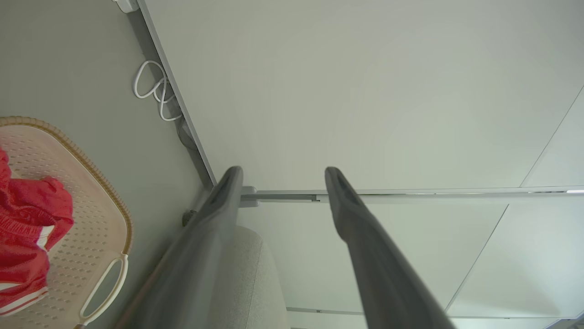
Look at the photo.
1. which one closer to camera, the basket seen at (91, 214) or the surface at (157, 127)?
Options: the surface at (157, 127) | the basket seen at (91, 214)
the basket seen at (91, 214)
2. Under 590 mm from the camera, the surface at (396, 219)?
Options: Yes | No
No
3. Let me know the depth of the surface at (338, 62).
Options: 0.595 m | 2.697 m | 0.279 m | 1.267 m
0.595 m
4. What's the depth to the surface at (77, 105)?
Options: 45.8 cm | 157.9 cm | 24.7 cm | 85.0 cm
45.8 cm
